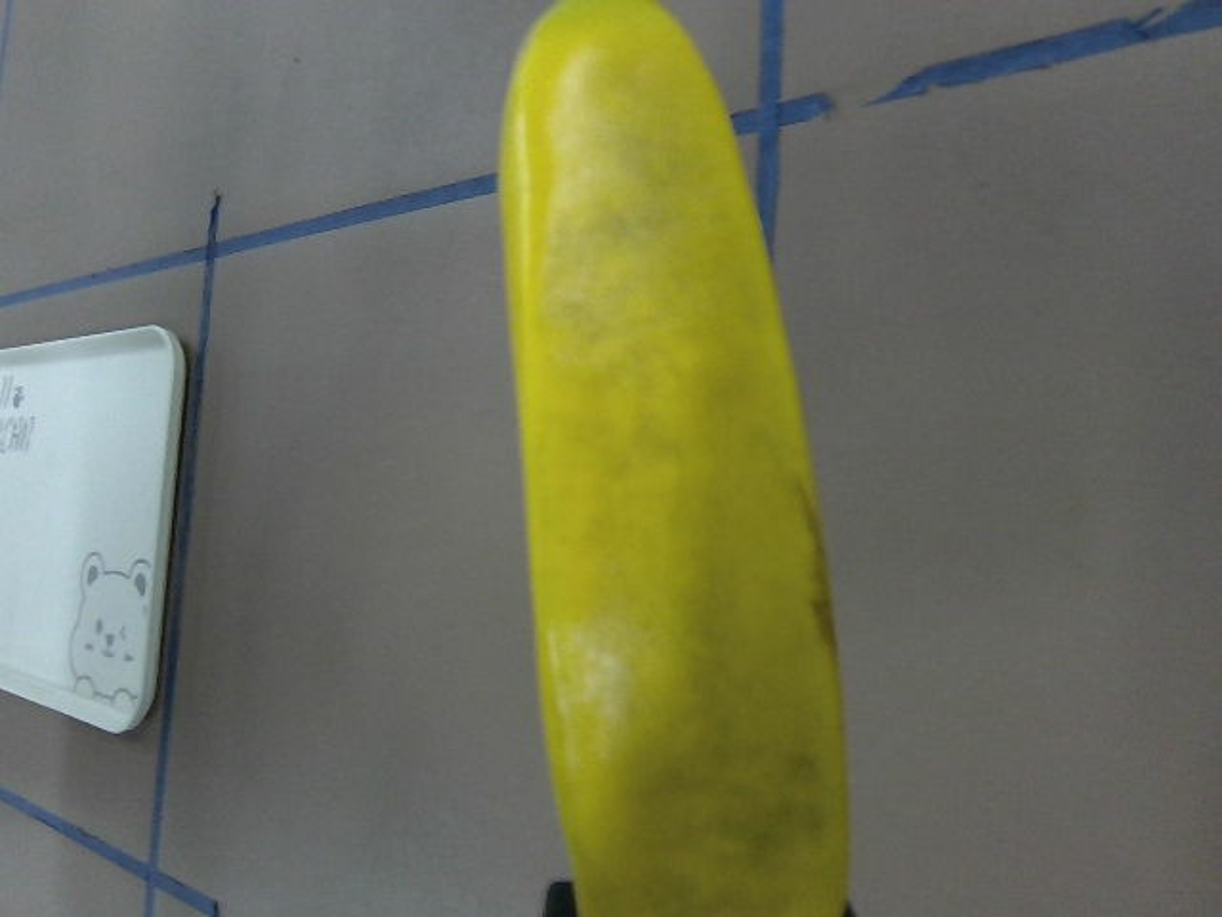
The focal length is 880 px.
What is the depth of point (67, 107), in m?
0.730
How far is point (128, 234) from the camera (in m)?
0.648
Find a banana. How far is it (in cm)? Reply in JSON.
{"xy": [684, 640], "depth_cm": 11.0}
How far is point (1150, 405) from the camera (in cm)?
26.8
